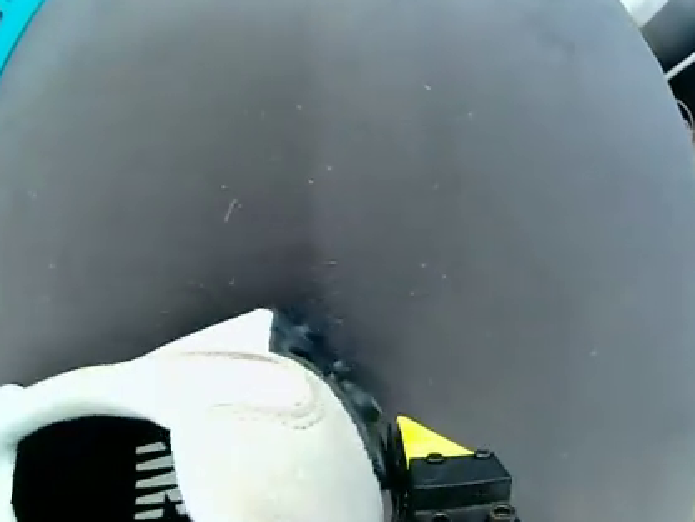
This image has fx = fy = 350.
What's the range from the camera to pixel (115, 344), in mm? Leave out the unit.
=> 145
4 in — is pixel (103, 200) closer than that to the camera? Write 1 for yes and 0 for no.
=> 0
